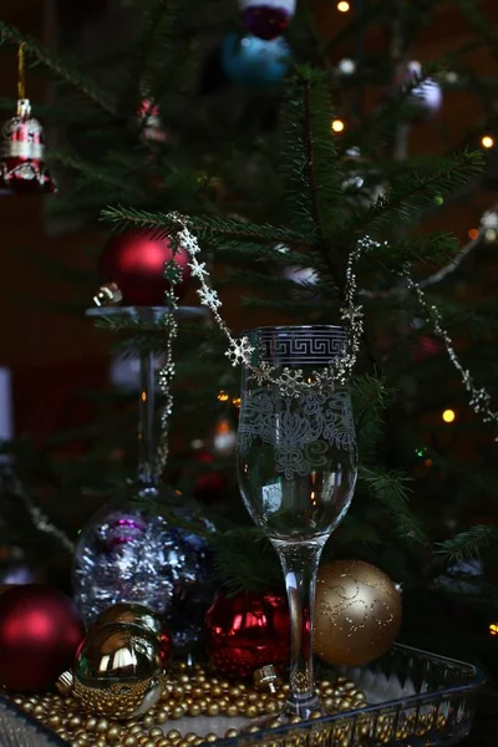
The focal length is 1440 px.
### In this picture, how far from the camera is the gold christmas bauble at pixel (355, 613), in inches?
32.0 inches

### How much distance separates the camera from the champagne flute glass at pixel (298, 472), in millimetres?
716 millimetres

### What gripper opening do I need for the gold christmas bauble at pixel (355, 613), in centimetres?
6.0 centimetres

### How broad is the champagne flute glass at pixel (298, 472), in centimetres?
5.8 centimetres

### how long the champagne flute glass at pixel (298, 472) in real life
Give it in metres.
0.196 metres

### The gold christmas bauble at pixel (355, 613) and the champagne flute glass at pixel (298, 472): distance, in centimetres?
13.5 centimetres

